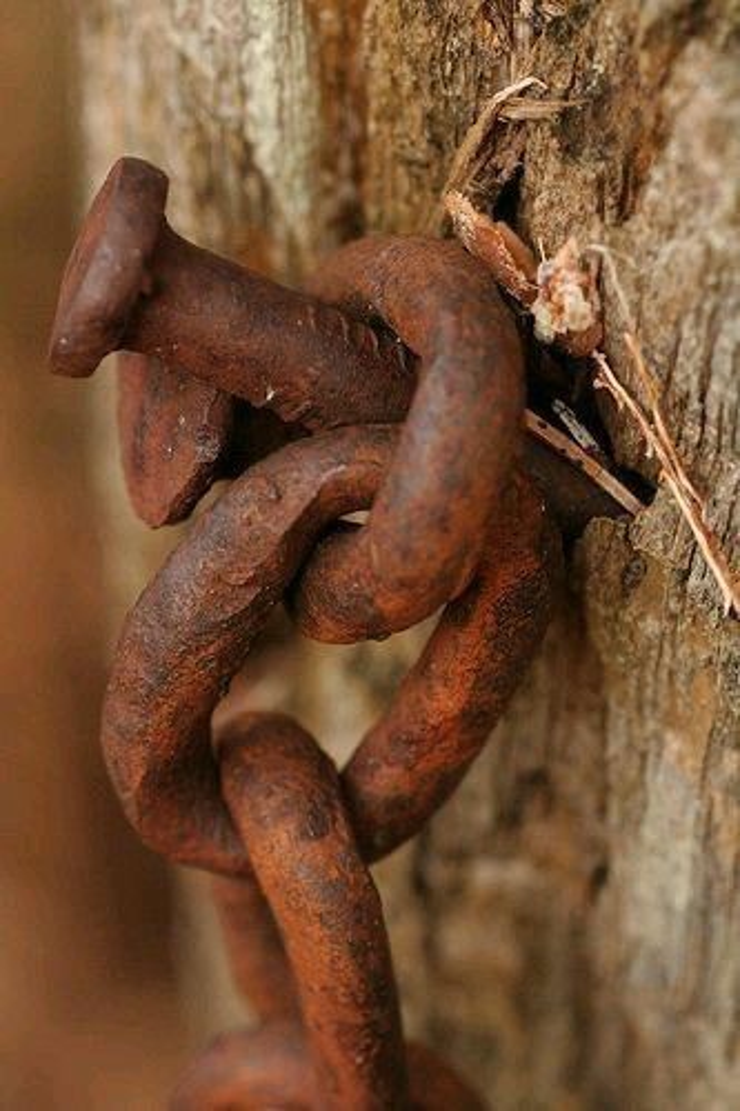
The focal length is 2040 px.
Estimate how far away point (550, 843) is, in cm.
32.7
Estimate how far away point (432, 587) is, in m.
0.228
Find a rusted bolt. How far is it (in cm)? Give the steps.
Location: (214, 318)
Edges: (76, 252), (405, 407)
Span in pixels = √((405 - 76)² + (407 - 252)²) = 364 px
True span ≈ 4.3 cm
Distance = focal length · true span / span in pixels = 2040 · 4.3 / 364 = 24.1 cm
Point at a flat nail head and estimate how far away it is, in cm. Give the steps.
Location: (107, 267)
Edges: (70, 376), (145, 163)
Span in pixels = √((145 - 70)² + (376 - 163)²) = 226 px
True span ≈ 2.6 cm
Distance = focal length · true span / span in pixels = 2040 · 2.6 / 226 = 23.5 cm
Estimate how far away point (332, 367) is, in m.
0.249
